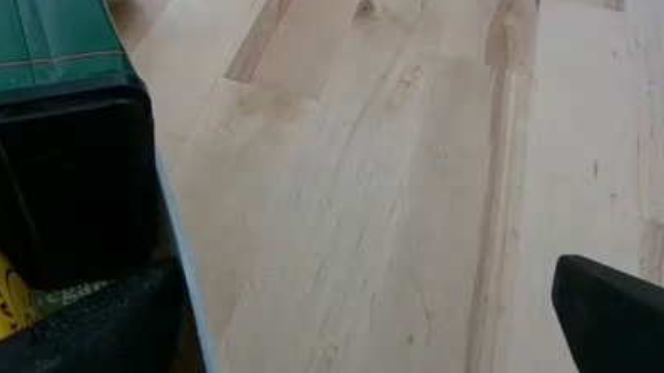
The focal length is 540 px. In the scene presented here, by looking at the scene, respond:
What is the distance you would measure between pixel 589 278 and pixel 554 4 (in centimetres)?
23.1

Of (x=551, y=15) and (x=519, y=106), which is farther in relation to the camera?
(x=551, y=15)

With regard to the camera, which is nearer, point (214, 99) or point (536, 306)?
point (536, 306)

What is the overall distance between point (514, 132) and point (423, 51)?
5.9cm

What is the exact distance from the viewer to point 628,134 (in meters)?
0.236

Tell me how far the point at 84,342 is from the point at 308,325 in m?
0.115

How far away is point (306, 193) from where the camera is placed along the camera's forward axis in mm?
209

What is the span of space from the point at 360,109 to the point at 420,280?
80mm

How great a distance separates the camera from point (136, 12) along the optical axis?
0.255 meters

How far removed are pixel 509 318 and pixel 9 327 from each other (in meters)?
0.154

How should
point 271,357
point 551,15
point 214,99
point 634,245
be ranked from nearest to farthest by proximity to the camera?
point 271,357, point 634,245, point 214,99, point 551,15

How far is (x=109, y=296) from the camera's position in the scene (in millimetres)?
85

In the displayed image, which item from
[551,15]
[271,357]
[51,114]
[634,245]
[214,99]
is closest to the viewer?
[51,114]

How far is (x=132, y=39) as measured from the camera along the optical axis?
246mm

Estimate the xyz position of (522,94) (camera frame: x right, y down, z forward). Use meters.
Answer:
(0.086, -0.042, 0.246)

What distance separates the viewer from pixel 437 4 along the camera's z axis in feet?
0.908

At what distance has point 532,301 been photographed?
0.191 m

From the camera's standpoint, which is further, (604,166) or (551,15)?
(551,15)

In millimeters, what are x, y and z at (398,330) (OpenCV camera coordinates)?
(22, 48, 182)

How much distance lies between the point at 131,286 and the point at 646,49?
10.76 inches

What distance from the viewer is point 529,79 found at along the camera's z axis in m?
0.251

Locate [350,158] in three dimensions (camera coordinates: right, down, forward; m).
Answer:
(0.007, -0.012, 0.220)

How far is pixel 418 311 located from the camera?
0.186 meters
